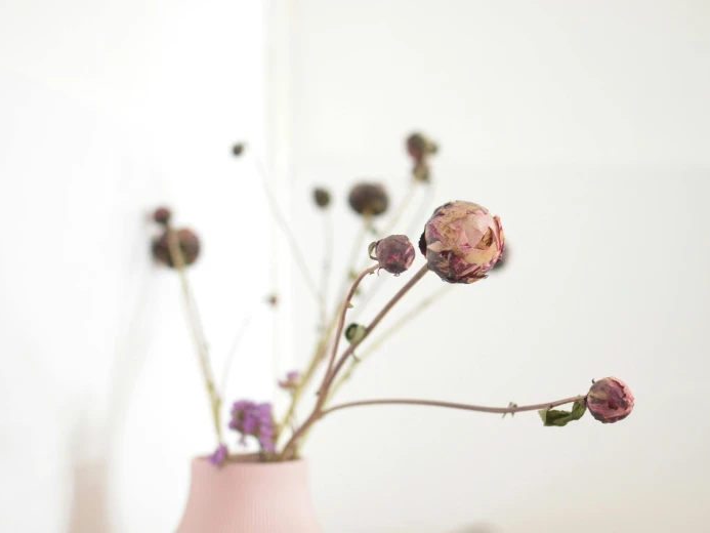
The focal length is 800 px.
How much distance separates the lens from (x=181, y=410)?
1019mm

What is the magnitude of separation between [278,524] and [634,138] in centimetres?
89

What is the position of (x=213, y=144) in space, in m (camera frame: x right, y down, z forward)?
(-0.20, -0.17, 1.14)

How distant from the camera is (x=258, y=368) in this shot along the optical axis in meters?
1.31

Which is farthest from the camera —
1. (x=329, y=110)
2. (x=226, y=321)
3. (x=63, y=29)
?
(x=329, y=110)

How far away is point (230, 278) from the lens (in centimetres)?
119

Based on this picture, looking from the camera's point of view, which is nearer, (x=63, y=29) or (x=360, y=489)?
(x=63, y=29)

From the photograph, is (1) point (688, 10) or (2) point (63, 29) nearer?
(2) point (63, 29)

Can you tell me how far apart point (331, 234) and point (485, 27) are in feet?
1.47

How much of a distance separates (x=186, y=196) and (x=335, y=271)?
1.35 ft

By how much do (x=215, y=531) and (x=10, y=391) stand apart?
225 mm

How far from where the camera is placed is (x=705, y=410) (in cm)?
123

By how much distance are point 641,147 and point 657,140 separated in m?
0.03

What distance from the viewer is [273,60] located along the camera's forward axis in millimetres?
1394

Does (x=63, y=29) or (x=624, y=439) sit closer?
(x=63, y=29)

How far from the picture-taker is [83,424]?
0.78 meters

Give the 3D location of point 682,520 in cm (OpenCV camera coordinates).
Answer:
(49, 38, 121)

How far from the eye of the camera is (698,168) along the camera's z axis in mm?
1274

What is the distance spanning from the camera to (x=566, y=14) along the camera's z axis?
1.36m

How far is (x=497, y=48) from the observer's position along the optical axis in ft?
4.52

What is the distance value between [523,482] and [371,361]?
31cm

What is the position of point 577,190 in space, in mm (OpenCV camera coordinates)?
(364, -125, 1309)

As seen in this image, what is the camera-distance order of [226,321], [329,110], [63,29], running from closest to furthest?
[63,29]
[226,321]
[329,110]
